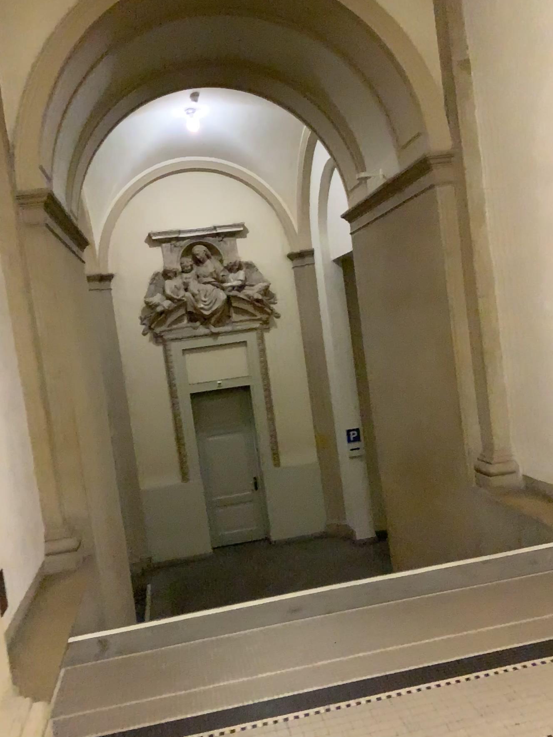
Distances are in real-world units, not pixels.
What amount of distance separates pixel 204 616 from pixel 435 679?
1266mm

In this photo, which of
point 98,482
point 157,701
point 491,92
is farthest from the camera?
point 98,482

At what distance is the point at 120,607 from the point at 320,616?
2.03m

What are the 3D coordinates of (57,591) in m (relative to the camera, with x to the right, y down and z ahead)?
(-1.36, 1.38, 4.11)

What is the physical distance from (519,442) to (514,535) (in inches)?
27.4

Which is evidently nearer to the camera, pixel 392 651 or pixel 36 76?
pixel 392 651

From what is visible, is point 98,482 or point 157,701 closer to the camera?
point 157,701

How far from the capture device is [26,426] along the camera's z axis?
4298 millimetres

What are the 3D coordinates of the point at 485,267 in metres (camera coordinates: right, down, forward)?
(1.54, -0.75, 4.90)

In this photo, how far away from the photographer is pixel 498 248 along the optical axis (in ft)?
15.4

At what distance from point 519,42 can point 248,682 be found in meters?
3.99

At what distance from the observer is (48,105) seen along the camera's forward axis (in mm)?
4678

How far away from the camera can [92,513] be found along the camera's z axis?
4.84m

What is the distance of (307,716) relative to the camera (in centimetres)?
243

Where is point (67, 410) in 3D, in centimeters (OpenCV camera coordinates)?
(-150, 30, 476)

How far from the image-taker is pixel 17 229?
14.5ft

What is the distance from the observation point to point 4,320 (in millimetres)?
3996

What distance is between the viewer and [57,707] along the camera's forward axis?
273 cm

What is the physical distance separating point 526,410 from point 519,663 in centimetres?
255

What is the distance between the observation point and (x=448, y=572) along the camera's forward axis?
3.55 meters

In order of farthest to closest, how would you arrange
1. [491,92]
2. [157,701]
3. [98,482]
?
[98,482] > [491,92] > [157,701]

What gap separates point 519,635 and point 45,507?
3099 mm
